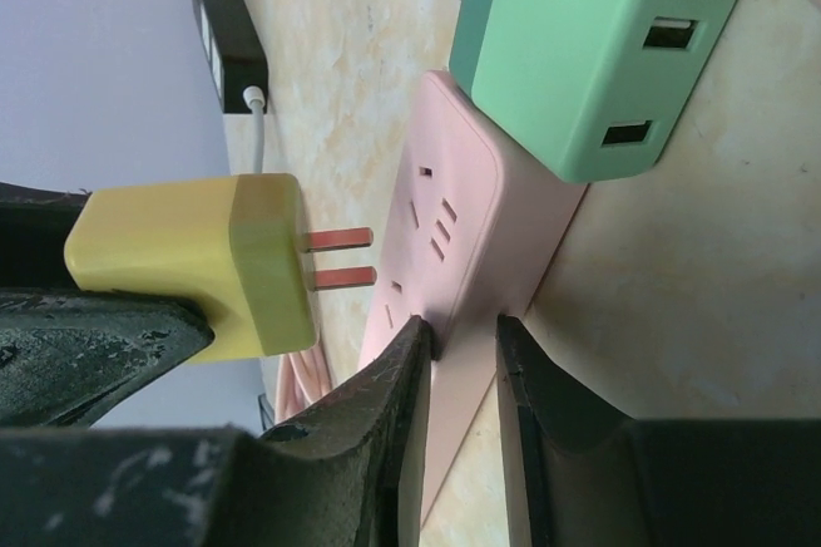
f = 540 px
Question: Sweeping across the picture rightward, which of the yellow plug at (204, 240) or the teal plug at (592, 20) gets touched last?
Answer: the teal plug

Question: In the camera image, which one lacks the other on its left side: the pink power strip at (481, 213) or the yellow plug at (204, 240)?
Answer: the yellow plug

